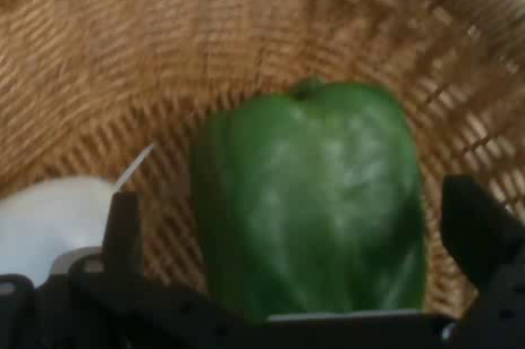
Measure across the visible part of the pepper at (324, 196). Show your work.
True size ≈ 7.6 cm
Edge pixels: (192, 205), (422, 190)
Apparent size = √((422 − 192)² + (205 − 190)²) = 230 px
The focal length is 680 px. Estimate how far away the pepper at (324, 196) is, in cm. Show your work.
Distance from the camera = focal length × true size ÷ apparent size = 680 × 7.6 ÷ 230 = 22.5 cm
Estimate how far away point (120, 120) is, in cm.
26.7
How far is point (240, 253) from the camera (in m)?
0.210
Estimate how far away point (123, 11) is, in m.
0.266
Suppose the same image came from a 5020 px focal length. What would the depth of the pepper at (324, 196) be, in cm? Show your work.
Distance from the camera = focal length × true size ÷ apparent size = 5020 × 7.6 ÷ 230 = 165.9 cm
